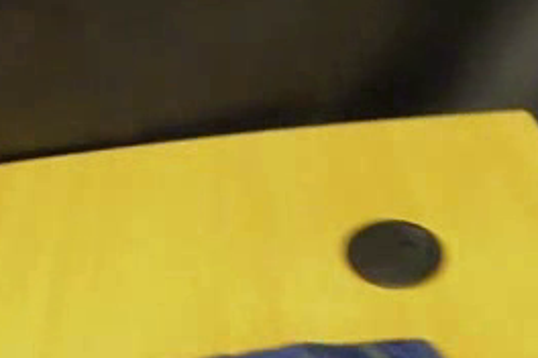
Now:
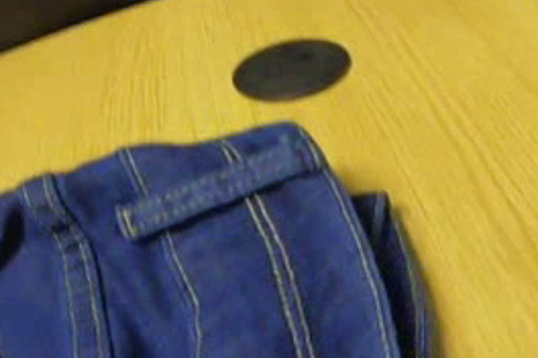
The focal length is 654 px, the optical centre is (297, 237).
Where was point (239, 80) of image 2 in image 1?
[349, 255]
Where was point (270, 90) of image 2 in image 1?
[378, 274]
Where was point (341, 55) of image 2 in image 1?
[437, 247]
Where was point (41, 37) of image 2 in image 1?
[140, 140]
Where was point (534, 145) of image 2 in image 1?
out of view
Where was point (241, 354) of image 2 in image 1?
out of view
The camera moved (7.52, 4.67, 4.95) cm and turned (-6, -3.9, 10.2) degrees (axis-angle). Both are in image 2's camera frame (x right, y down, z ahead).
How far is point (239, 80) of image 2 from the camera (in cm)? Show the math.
Same point in image 1: (349, 255)
Lens distortion: too large to triangulate
Depth ≈ 30.1 cm
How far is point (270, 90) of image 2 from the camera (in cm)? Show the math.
Same point in image 1: (378, 274)
Lens distortion: too large to triangulate
Depth ≈ 28.9 cm
